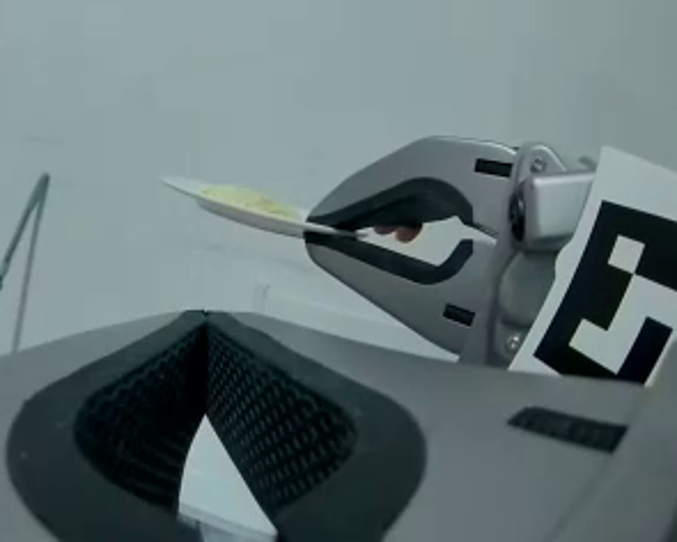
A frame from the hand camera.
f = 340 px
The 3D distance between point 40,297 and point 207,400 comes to 90.5cm.
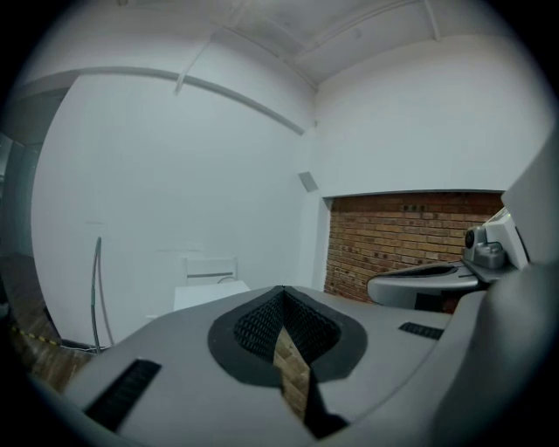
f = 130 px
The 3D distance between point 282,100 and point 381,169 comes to 111.2cm.
